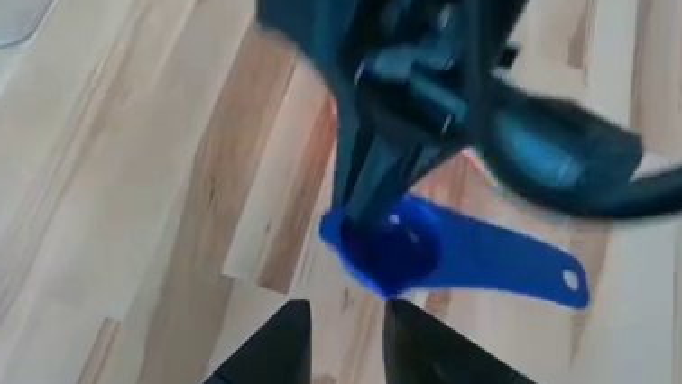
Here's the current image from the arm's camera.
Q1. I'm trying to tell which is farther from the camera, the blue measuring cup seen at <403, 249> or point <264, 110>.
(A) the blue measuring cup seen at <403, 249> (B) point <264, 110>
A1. B

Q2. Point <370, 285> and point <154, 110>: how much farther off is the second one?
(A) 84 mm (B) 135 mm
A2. B

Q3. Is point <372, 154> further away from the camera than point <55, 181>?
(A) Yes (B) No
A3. B

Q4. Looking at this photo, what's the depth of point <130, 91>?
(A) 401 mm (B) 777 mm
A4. A

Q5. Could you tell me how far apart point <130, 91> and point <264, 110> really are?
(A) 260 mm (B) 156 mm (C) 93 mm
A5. C

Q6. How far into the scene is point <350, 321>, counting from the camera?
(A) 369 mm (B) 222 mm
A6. A

